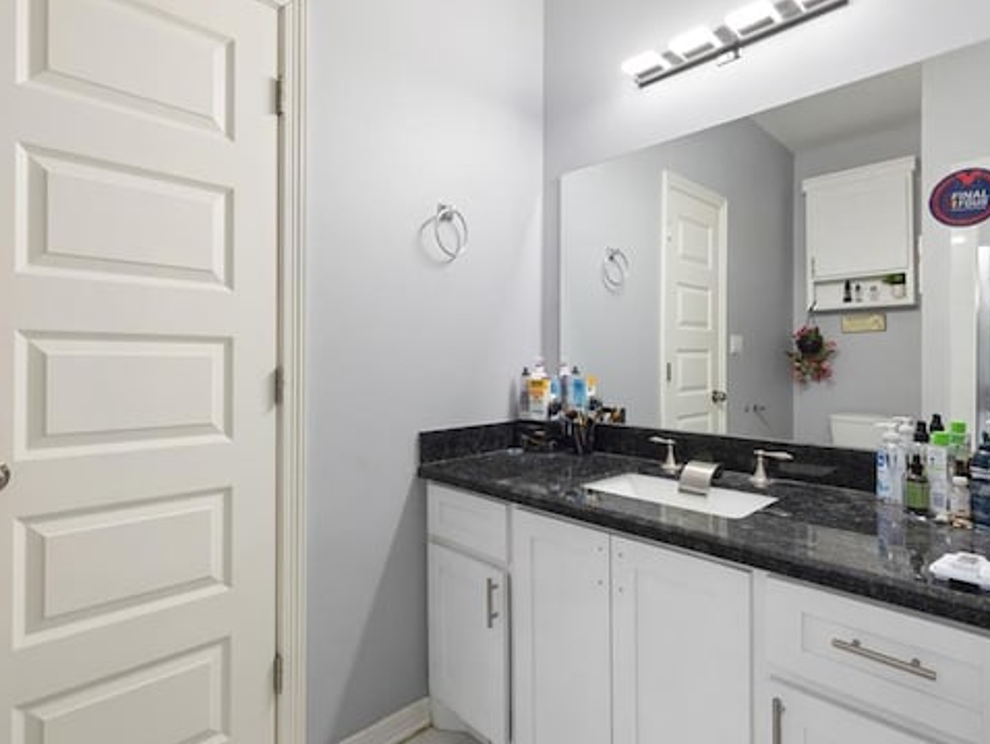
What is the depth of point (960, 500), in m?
1.207
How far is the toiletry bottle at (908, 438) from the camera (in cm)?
134.4
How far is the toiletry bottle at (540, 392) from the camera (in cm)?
211.7
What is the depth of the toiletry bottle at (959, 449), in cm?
124.6
